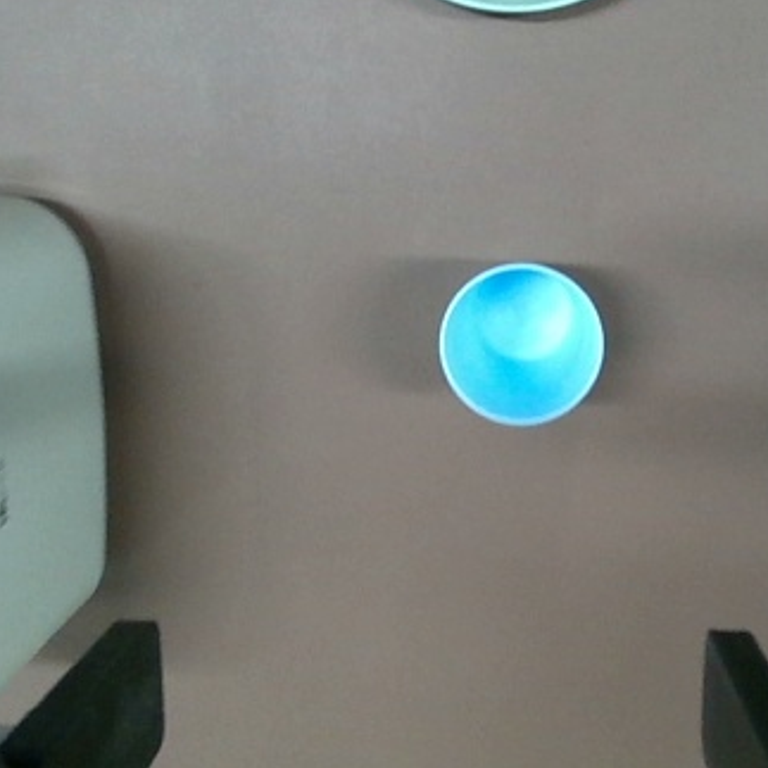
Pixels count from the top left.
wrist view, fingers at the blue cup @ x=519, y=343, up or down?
up
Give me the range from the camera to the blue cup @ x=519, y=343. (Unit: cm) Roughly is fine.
51 centimetres
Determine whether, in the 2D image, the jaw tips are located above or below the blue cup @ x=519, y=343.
below
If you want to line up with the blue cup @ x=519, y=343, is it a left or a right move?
right
